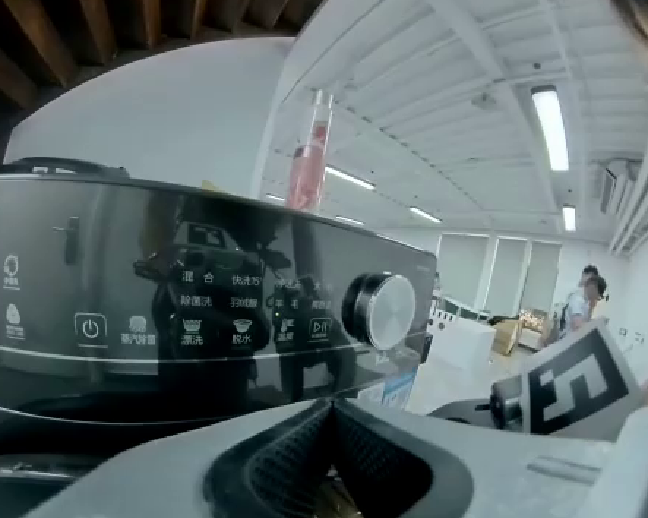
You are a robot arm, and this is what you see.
- How far does the camera sit from the spot at (211,179)? Round it. Tell me briefly.
- Roughly 1.4 m from the viewpoint.
- How far does the camera sit from the spot at (354,128)? Round it. Tell me briefly.
- Roughly 2.8 m from the viewpoint.
- How far does the camera sit from the spot at (445,315)? Round it. Tell me briefly.
- Roughly 3.0 m from the viewpoint.
- How far does the camera sit from the spot at (224,129)? Round it. Tell me briefly.
- Roughly 1.4 m from the viewpoint.
- How far does the camera sit from the spot at (405,227)? Round it. Tell me briefly.
- Roughly 6.1 m from the viewpoint.
- Please identify which of the spot at (319,262) and the spot at (367,248) is nearest the camera. Answer in a sentence.
- The spot at (319,262) is nearer.
- So how far is the spot at (211,179) from the spot at (405,227)? Round it. Answer in a sentence.
- It's about 5.7 m.
- Please determine how far apart the spot at (319,262) and the spot at (354,128) are. Round it. Tell me briefly.
- About 3.2 m.
